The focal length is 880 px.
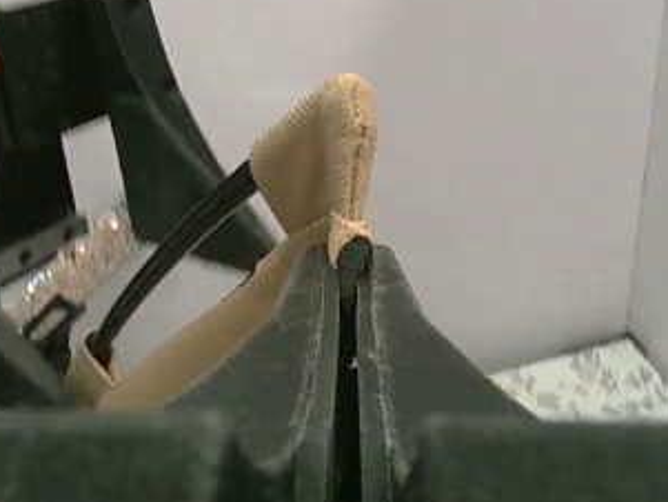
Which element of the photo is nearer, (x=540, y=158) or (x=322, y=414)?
(x=322, y=414)

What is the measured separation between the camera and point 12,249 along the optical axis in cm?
31.9

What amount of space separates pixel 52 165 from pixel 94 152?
1.206 feet

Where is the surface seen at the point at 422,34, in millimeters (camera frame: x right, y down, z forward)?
(72, -175, 691)

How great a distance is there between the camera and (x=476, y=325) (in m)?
0.874

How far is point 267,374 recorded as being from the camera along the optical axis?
3.62 inches

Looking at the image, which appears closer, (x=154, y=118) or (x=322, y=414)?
(x=322, y=414)

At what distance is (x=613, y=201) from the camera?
835 mm

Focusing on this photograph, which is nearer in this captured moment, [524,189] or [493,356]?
[524,189]

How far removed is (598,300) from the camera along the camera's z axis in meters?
0.899

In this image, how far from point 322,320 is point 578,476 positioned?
0.076 m

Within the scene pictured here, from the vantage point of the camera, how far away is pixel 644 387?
85.2 centimetres

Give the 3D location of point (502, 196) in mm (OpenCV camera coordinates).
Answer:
(155, -50, 798)

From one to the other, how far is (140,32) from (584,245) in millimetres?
631

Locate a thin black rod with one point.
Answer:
(165,260)

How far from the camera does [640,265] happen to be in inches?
34.41

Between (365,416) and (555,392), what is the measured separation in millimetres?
815

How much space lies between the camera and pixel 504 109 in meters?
0.748
